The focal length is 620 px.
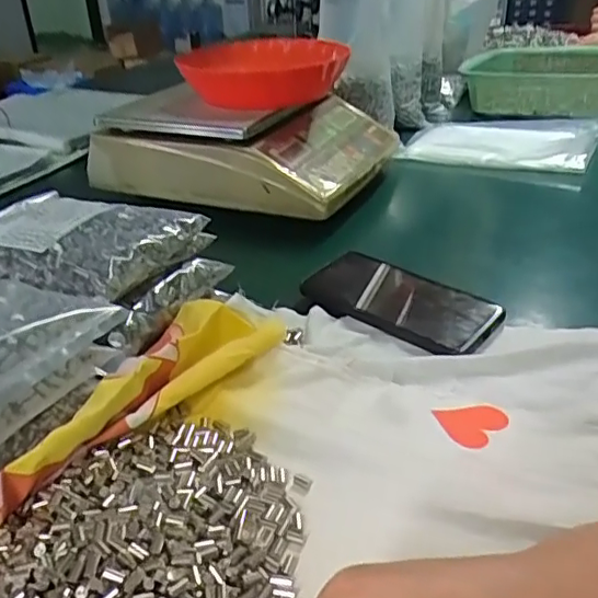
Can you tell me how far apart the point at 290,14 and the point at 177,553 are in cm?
139.6

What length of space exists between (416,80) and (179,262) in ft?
2.098

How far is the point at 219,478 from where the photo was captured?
36.6 cm

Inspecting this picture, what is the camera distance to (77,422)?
0.360 m

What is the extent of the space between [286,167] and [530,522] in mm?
439

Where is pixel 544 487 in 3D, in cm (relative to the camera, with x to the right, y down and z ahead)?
(14.0, 10.8, 35.6)

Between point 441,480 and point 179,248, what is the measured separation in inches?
10.02

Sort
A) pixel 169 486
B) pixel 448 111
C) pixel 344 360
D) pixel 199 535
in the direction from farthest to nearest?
1. pixel 448 111
2. pixel 344 360
3. pixel 169 486
4. pixel 199 535

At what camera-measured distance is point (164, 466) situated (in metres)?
0.377

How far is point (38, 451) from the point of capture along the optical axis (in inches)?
13.44

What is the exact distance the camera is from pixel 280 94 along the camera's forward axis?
71.2cm

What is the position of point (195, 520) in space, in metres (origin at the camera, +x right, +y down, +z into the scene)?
(-0.056, 0.119, 0.334)

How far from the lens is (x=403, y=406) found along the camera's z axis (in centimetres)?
42.4

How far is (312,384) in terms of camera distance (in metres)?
0.441

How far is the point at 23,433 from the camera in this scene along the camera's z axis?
35.7 cm

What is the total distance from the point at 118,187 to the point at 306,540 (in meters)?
0.547

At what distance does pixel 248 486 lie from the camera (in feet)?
1.189

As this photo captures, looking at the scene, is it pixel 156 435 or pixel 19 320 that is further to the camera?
pixel 156 435

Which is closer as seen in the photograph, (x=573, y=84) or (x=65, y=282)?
(x=65, y=282)

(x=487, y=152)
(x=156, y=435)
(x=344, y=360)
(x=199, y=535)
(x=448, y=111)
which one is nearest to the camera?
(x=199, y=535)

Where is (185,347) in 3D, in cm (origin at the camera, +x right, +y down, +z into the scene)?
(-7.8, 3.4, 42.9)

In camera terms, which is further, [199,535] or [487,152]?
[487,152]
